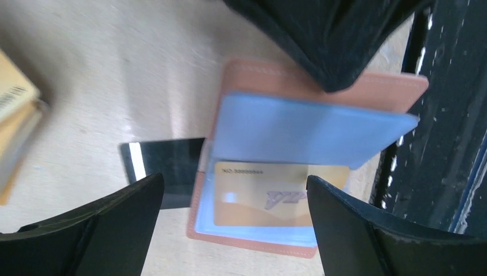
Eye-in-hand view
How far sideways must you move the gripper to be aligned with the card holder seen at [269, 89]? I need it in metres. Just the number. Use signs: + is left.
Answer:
-0.017
